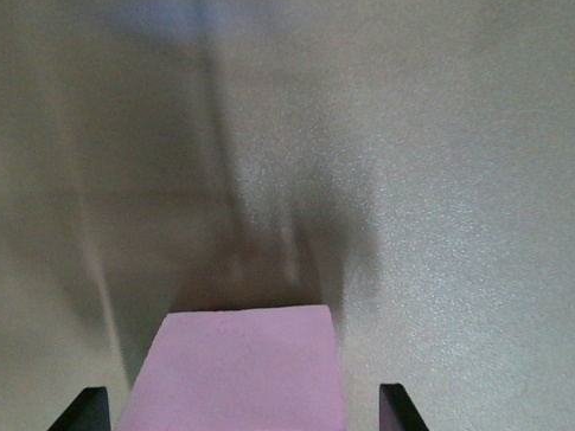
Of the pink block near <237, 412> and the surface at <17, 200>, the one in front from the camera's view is the pink block near <237, 412>.
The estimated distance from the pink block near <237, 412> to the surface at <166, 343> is 4.5 cm.
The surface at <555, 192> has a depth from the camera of 17.0 cm.
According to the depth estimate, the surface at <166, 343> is 16.0 cm from the camera.
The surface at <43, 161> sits 17.0 cm from the camera.
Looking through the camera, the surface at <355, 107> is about 16.4 cm away.
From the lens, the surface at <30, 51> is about 16.2 cm away.
